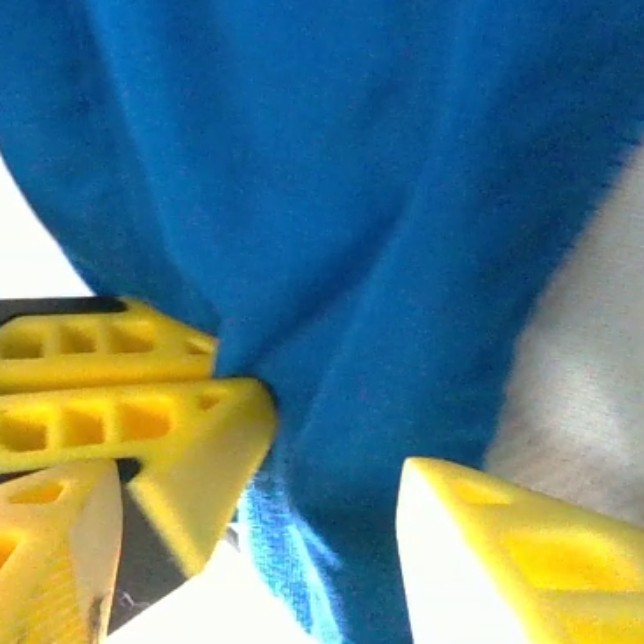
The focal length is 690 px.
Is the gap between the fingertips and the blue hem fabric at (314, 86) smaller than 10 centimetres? yes
